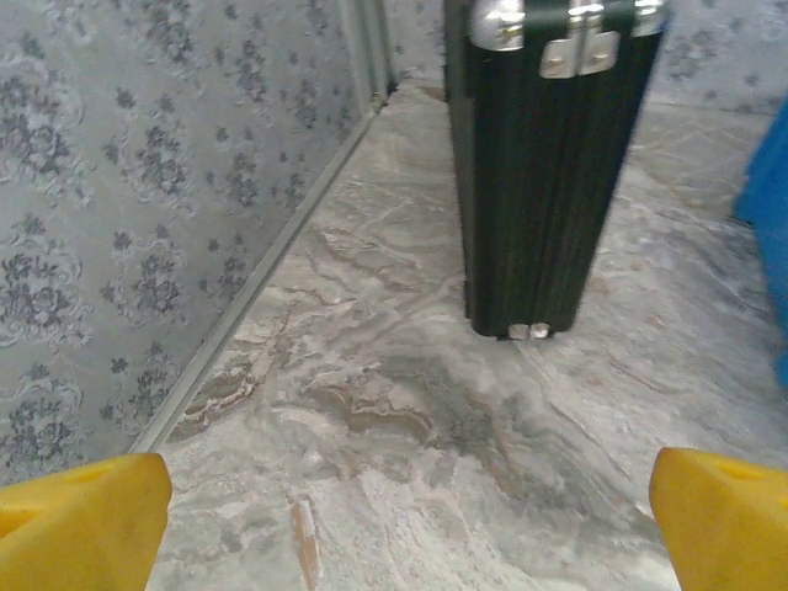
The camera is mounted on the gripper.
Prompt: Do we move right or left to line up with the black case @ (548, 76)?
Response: Right

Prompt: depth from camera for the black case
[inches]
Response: 6.4 in

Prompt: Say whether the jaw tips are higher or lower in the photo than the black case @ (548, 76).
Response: Lower

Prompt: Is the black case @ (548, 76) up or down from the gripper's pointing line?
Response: Up

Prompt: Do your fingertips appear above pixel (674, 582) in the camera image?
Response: Yes

